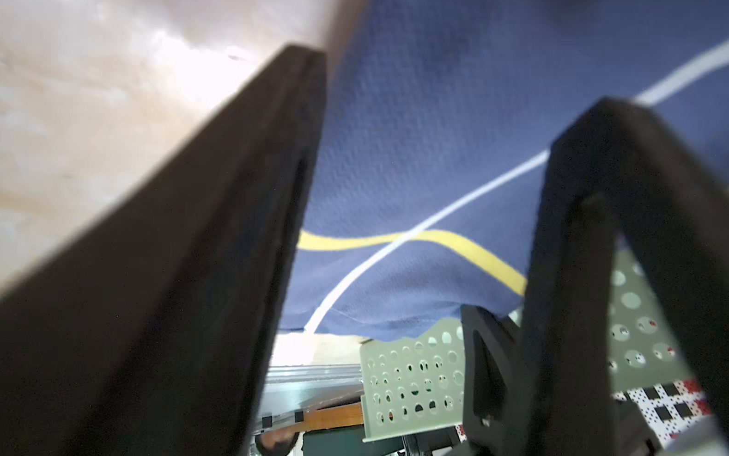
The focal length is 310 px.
Along the camera's viewing axis, pixel x=625, y=161 is 2.8 inches out.
Pixel x=586, y=174 lies at roughly 3.0 inches from the camera.
Between pixel x=358, y=38 and pixel x=654, y=194, the greater distance from the camera belongs to pixel x=358, y=38.
The distance from the camera to pixel x=294, y=167 is 3.0 inches.
